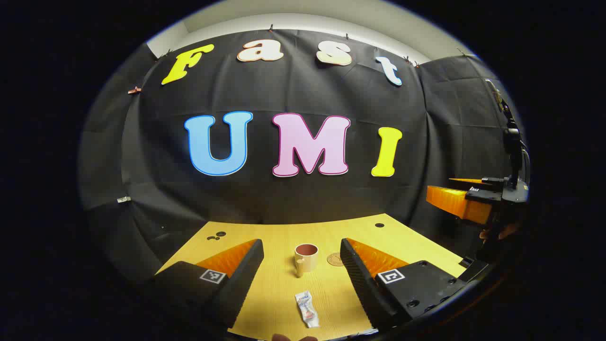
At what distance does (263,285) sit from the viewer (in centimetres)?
36.6

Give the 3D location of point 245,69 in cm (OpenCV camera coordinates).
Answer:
(-26.4, -55.7, 50.5)

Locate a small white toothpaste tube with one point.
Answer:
(307, 309)

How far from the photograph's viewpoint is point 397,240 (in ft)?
1.97

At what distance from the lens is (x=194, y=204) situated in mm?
661

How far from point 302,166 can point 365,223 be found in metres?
0.55

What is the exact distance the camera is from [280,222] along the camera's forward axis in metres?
0.81

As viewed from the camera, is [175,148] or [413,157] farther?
[413,157]

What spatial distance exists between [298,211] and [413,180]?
797mm

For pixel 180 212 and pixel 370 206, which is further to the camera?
pixel 370 206

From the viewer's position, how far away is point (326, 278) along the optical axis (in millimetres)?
411

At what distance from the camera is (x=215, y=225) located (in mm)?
724

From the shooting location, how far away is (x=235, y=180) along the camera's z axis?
0.68 metres

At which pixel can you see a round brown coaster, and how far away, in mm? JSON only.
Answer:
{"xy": [334, 259], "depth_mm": 515}

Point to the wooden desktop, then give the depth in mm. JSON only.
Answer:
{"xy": [284, 232], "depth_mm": 733}

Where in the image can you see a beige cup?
(306,257)

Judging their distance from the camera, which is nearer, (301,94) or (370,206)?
(301,94)

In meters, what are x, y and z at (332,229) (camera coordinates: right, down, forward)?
(0.163, 0.335, 0.766)

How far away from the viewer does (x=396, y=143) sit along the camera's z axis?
0.73 meters

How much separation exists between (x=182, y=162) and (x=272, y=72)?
65.4 centimetres

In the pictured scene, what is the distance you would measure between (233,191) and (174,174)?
359mm
